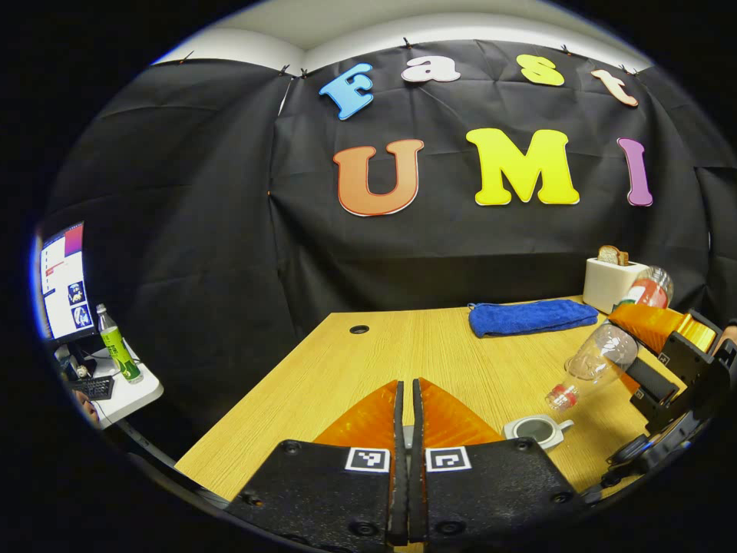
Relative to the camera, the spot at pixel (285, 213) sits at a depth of 0.840m.
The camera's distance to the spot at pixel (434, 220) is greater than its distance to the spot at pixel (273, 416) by 0.387m.
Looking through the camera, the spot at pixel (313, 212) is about 0.795m away.
